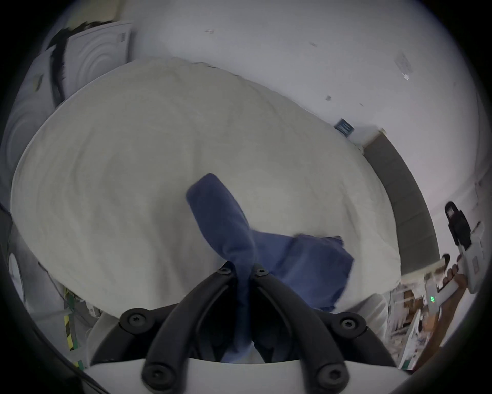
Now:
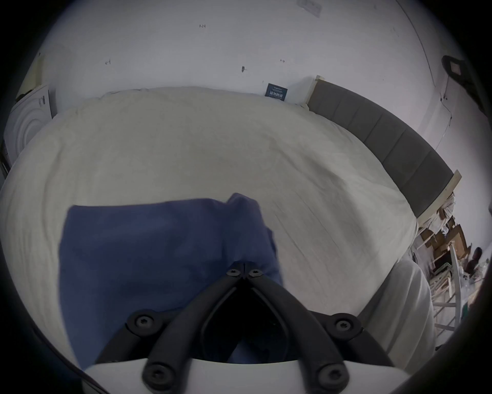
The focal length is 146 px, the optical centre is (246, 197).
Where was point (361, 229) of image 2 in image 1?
[365, 266]
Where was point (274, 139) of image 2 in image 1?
[344, 194]
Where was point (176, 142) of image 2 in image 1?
[302, 181]
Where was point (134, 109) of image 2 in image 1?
[255, 116]
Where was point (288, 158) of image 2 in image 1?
[348, 212]
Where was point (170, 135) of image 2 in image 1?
[297, 172]
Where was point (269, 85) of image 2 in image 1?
[341, 119]
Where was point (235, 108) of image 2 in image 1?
[323, 149]
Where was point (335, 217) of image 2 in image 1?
[357, 255]
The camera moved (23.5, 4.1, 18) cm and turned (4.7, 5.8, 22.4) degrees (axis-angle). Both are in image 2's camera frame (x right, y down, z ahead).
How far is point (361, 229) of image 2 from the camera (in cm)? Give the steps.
Match in image 1: (365, 266)
Lens distortion: too large to triangulate
Depth by eye ≈ 22.8 cm
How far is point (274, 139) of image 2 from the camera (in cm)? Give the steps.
Match in image 1: (344, 194)
Lens distortion: too large to triangulate
Depth by eye ≈ 35.5 cm
